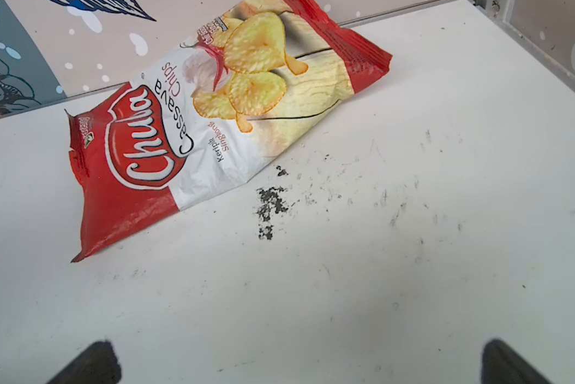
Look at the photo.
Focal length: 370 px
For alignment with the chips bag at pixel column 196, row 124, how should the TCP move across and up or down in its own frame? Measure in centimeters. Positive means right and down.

(-8.2, 3.5)

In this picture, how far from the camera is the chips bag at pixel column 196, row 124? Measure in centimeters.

30.8

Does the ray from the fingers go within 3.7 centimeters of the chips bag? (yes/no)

No

